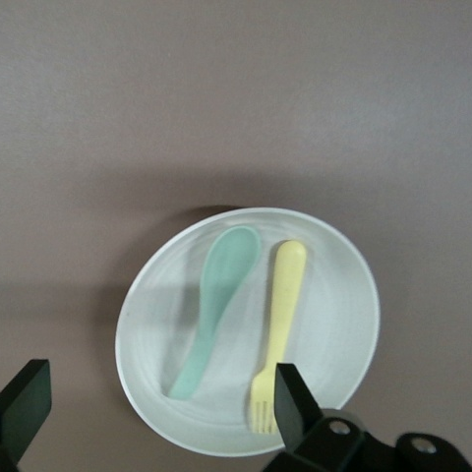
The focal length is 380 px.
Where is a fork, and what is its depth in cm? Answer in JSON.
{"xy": [289, 265], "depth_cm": 28.7}
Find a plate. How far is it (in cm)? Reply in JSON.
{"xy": [331, 344], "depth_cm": 31.5}
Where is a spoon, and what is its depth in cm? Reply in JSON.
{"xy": [235, 251], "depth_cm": 27.5}
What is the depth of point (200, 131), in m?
0.26
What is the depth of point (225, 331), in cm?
29.9
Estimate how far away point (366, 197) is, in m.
0.29
